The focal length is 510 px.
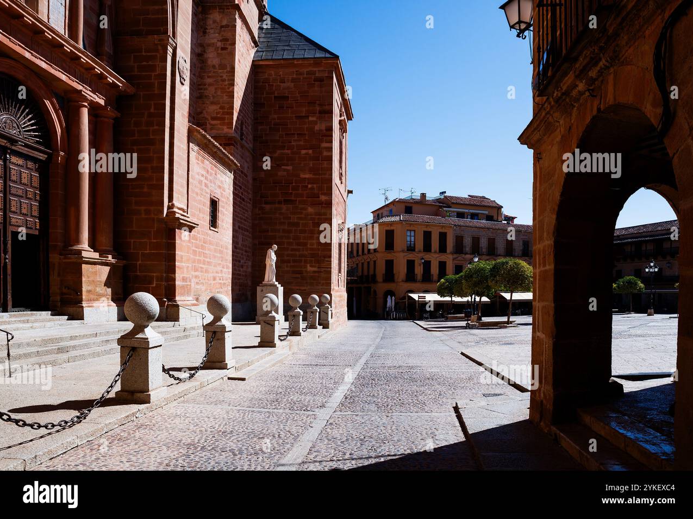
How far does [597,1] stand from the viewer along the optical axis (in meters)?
3.59

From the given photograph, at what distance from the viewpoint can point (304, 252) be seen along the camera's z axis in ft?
68.0

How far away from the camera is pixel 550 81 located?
381 centimetres

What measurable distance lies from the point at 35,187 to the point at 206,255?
545 centimetres

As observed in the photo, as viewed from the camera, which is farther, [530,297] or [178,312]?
[530,297]

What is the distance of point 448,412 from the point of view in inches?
210

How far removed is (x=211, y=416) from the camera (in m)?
4.91

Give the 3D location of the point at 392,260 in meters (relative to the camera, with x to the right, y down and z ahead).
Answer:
(4.25, 0.13, 46.51)

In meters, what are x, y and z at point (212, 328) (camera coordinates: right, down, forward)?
(-1.84, 0.95, 6.99)

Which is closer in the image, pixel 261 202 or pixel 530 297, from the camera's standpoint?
pixel 261 202

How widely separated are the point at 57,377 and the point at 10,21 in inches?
263

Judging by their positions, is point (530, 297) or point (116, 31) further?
point (530, 297)

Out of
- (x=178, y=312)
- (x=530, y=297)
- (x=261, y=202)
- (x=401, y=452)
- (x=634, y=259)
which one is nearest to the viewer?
(x=401, y=452)

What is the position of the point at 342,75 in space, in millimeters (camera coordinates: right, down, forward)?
(-194, -8249, 22689)

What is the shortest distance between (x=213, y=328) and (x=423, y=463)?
413 cm

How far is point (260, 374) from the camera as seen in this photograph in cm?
760

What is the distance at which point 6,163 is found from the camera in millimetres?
9335

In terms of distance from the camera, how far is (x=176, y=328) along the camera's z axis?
11237 mm

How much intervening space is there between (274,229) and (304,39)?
8.84 metres

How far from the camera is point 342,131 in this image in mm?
26439

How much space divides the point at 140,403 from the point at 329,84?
1835 cm

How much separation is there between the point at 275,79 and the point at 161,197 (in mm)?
10851

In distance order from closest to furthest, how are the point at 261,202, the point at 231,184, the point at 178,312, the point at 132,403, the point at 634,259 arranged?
1. the point at 132,403
2. the point at 178,312
3. the point at 231,184
4. the point at 261,202
5. the point at 634,259
